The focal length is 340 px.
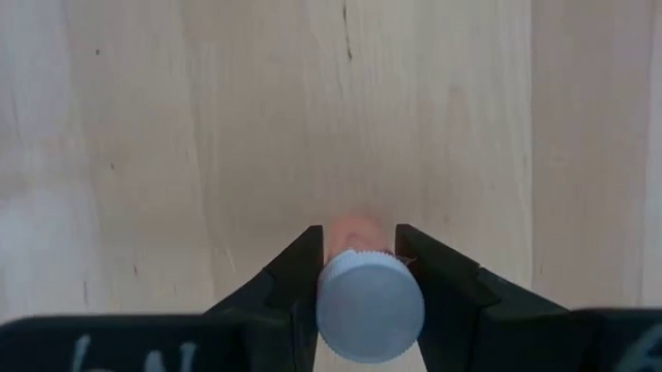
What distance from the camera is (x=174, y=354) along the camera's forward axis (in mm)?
35

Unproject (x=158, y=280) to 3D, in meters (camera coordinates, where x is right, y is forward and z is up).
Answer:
(-0.078, 0.149, -0.044)

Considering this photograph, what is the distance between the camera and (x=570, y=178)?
0.140 meters

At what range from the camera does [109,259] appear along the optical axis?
0.149 metres

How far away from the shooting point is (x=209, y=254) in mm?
147

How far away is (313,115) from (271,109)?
18 mm

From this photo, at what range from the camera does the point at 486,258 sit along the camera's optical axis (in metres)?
0.145

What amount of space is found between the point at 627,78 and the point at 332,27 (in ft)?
0.401

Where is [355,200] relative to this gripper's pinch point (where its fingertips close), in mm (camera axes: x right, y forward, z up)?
(-1, 34, 10)

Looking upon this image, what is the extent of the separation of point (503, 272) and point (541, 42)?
3.83 inches

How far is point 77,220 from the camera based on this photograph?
147 millimetres

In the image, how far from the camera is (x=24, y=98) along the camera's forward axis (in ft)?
0.463

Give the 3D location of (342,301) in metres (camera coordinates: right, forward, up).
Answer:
(0.002, 0.076, -0.027)

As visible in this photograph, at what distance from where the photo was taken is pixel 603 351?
3.5 centimetres

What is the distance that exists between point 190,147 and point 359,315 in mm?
104

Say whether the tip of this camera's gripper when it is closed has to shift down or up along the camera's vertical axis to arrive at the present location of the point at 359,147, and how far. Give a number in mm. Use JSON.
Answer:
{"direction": "up", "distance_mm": 33}

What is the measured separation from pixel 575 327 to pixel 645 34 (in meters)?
0.156

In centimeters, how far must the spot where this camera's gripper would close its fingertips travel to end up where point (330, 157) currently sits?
4.5

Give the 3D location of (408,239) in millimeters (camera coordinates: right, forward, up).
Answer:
(21, 95, -16)

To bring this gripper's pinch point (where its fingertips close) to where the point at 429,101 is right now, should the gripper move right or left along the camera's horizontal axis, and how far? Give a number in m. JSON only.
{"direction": "right", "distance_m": 0.030}

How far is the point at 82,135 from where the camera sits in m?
0.142
